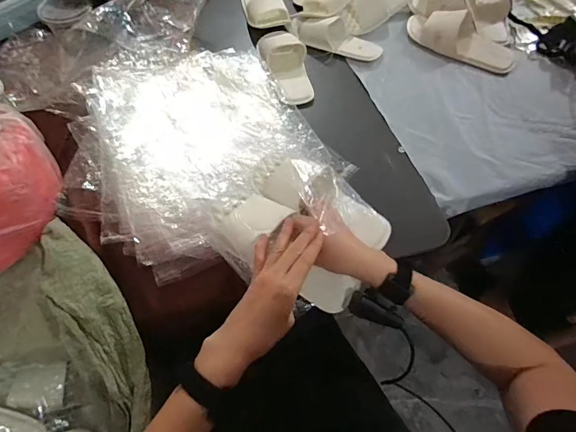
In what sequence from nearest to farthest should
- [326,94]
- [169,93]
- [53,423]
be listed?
[53,423]
[169,93]
[326,94]

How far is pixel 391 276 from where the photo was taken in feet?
1.476

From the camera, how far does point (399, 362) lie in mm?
1076

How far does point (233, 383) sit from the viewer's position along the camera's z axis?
14.79 inches

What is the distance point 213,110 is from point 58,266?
383 millimetres

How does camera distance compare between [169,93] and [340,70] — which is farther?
[340,70]

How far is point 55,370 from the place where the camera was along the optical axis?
1.881 ft

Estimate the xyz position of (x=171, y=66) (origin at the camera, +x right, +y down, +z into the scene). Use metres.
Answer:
(-0.239, -0.308, 0.743)

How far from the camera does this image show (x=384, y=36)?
883mm

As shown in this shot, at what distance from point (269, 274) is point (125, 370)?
0.256 m

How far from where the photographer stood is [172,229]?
0.568 meters

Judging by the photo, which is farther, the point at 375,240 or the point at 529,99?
the point at 529,99

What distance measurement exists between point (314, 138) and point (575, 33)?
0.670 meters

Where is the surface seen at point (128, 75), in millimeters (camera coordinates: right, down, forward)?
(-304, -268, 687)

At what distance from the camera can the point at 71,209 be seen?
0.617 m

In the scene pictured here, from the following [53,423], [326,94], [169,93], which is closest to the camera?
[53,423]

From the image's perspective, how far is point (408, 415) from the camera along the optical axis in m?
1.023

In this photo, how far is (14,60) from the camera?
0.782 meters

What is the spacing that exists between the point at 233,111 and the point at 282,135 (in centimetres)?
11.7

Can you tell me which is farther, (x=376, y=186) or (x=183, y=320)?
(x=376, y=186)

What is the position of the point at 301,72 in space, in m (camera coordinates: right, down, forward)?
(0.029, -0.327, 0.818)

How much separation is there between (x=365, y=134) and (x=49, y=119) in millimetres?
626

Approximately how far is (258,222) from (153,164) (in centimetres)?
23.7
